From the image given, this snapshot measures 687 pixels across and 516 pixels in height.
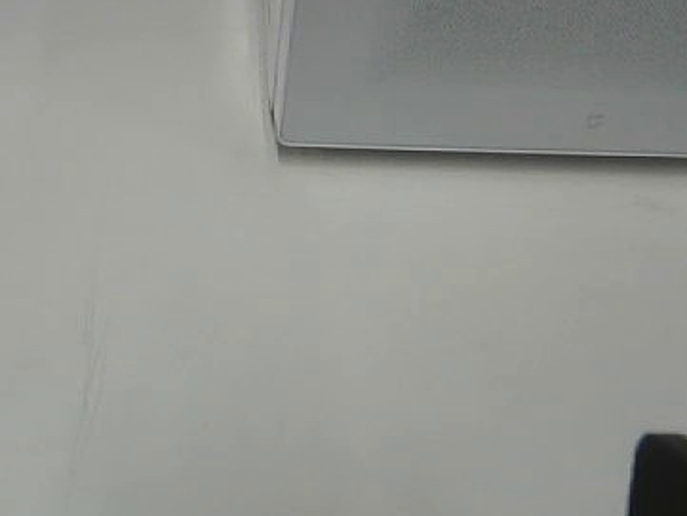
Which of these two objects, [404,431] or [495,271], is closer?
[404,431]

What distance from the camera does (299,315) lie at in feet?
1.549

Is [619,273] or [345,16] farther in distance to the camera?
[619,273]

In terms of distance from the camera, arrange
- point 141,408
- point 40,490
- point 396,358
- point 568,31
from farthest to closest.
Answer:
1. point 568,31
2. point 396,358
3. point 141,408
4. point 40,490

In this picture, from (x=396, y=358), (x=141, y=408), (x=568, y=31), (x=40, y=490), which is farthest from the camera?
(x=568, y=31)

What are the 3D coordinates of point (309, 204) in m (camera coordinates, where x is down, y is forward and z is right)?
(-0.030, 0.527, -0.019)

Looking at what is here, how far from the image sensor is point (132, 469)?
1.312 feet

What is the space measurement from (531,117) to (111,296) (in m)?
0.254

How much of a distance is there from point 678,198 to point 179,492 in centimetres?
34.0

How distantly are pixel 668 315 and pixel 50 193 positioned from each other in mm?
334

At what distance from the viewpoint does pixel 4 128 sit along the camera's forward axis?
538 mm

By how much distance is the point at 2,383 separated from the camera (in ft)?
1.376

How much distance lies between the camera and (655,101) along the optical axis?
542 millimetres

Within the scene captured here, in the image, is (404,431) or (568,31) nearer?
(404,431)

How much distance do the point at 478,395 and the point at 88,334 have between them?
19.0cm

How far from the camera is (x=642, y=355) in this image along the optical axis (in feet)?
1.586

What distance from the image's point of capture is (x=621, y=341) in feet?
1.599

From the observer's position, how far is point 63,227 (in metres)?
0.491

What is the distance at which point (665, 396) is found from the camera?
46.7cm

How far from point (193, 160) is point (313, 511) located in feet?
0.750

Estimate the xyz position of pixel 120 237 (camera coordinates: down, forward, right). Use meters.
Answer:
(-0.011, 0.492, -0.118)

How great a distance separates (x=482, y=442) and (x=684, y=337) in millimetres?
130

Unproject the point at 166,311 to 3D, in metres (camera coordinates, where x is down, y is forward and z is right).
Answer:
(0.027, 0.462, -0.088)
